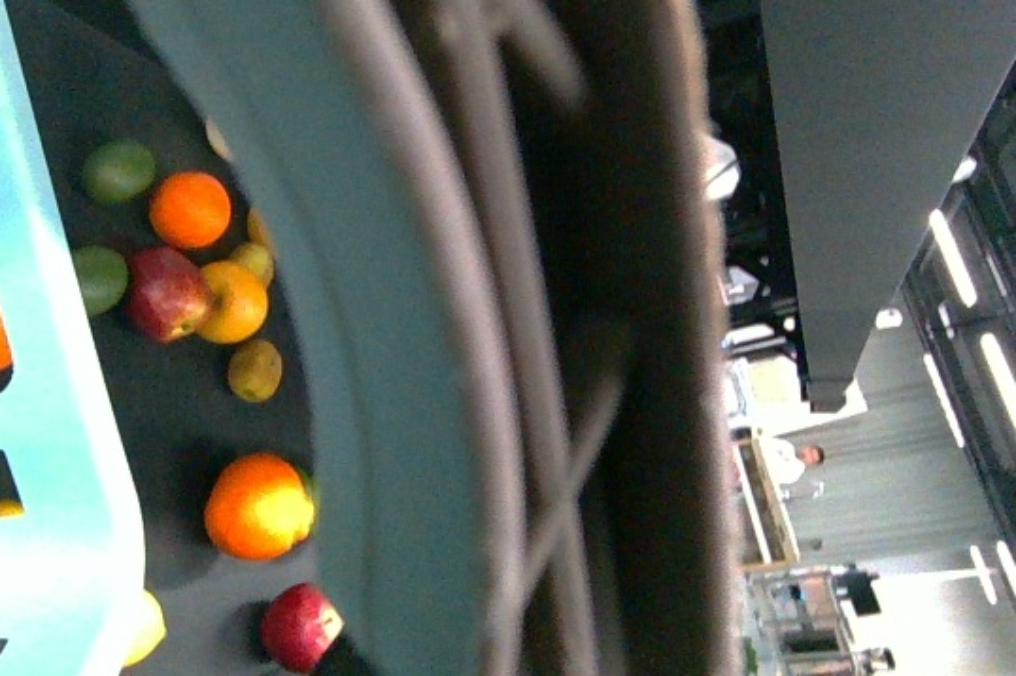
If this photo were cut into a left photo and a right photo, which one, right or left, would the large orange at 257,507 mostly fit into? left
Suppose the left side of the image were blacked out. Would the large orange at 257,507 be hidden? yes
